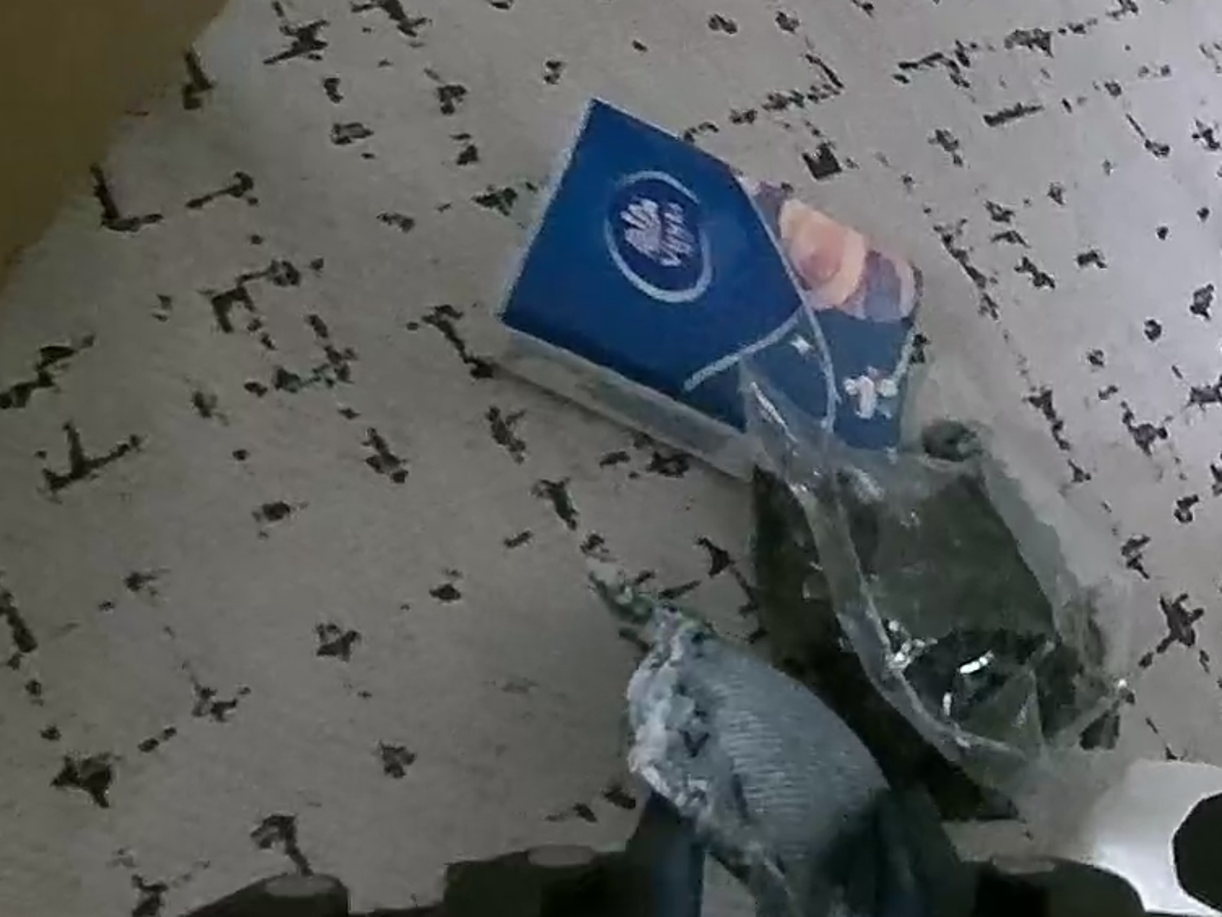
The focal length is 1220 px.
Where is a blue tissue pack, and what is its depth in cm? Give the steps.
Position in the image: (667, 267)
Endpoints: (533, 226), (906, 397)
Size in pixels = sqrt((906 - 533)**2 + (397 - 226)**2) = 410 px
True size ~ 6.9 cm
Depth = focal length * true size / size in pixels = 1220 * 6.9 / 410 = 20.5 cm
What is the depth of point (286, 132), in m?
0.189
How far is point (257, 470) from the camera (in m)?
0.171
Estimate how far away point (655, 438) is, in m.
0.199
